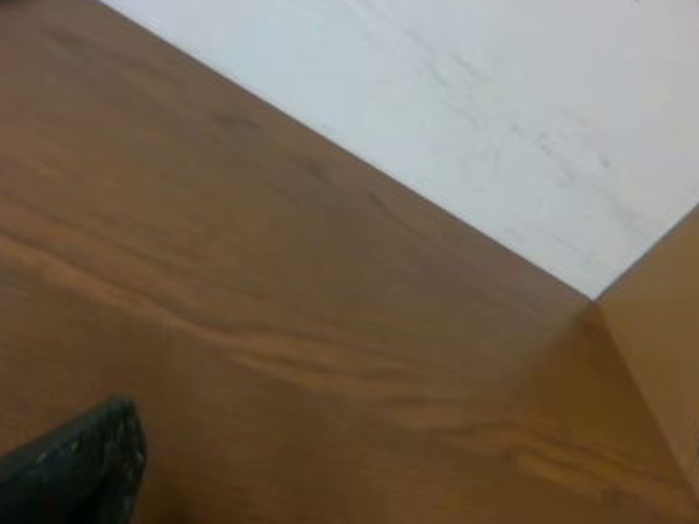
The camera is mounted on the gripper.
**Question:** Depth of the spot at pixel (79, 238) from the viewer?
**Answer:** 31.7 cm

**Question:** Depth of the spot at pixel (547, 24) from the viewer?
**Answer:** 53.8 cm

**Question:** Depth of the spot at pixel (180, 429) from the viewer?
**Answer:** 26.9 cm

